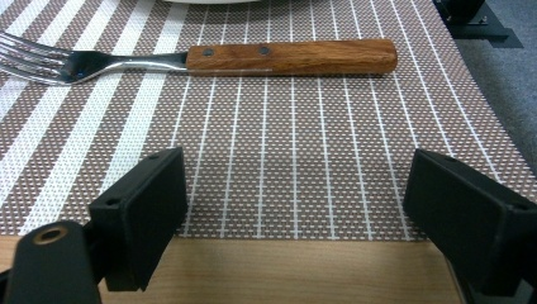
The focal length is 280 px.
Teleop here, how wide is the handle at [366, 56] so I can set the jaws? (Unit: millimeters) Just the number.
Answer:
14
